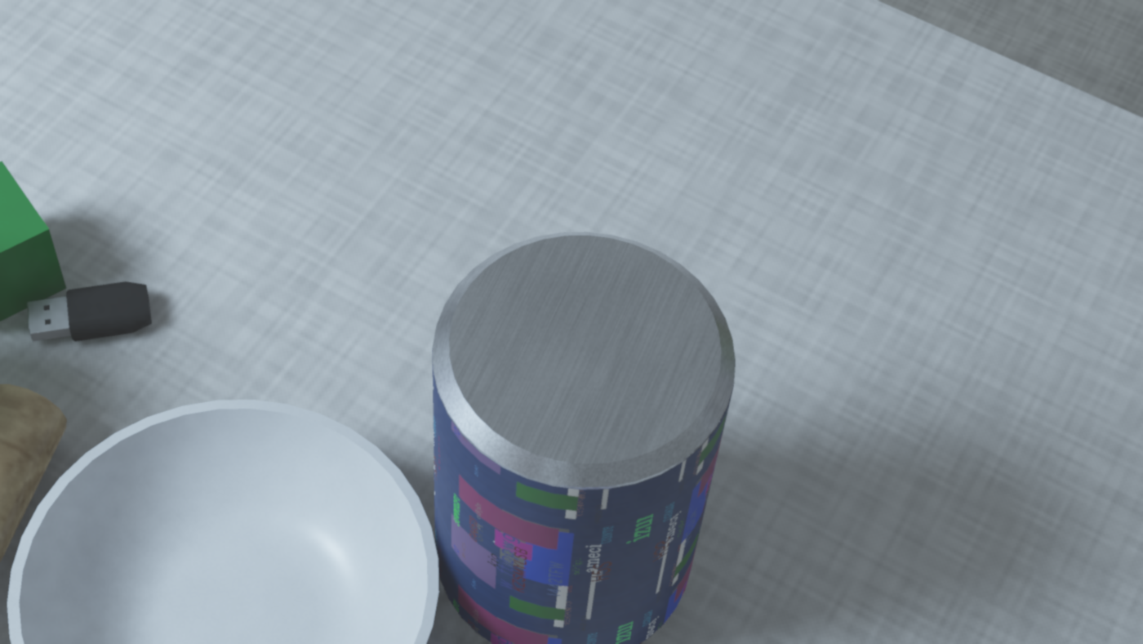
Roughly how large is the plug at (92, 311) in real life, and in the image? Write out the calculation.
Real size ≈ 3.6 cm
Edge pixels: (28, 321), (149, 304)
Apparent size = √((149 - 28)² + (321 - 304)²) = 122 px
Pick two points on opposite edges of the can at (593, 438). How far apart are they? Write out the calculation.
Real size ≈ 7.1 cm
Edge pixels: (433, 438), (721, 438)
Apparent size = 721 - 433 = 288 px
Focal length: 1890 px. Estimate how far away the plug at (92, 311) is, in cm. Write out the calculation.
Depth = focal length · real size / apparent size = 1890 · 3.6 / 122 = 55.8 cm
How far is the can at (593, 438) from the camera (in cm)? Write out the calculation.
Depth = focal length · real size / apparent size = 1890 · 7.1 / 288 = 46.6 cm
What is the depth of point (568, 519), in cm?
45.3
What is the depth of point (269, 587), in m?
0.53
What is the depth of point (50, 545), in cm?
51.5
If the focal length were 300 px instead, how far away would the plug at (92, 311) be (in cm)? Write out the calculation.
Depth = focal length · real size / apparent size = 300 · 3.6 / 122 = 8.9 cm
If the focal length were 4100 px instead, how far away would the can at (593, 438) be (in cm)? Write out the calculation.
Depth = focal length · real size / apparent size = 4100 · 7.1 / 288 = 101.1 cm
